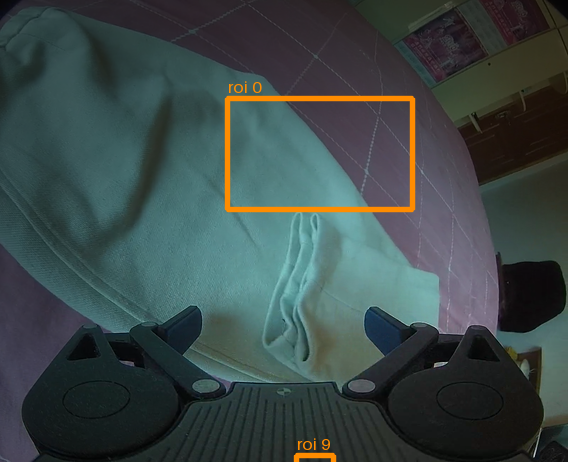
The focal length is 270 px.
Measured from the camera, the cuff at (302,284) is 8.2 inches away.
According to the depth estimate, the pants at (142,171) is 5.9 inches from the camera.
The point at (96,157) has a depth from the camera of 5.1 inches.
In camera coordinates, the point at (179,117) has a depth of 6.8 inches.
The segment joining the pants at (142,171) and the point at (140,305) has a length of 3.3 inches.
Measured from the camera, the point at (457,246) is 19.2 inches away.
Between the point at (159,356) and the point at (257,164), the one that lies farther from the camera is the point at (257,164).
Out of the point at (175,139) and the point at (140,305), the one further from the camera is the point at (175,139).
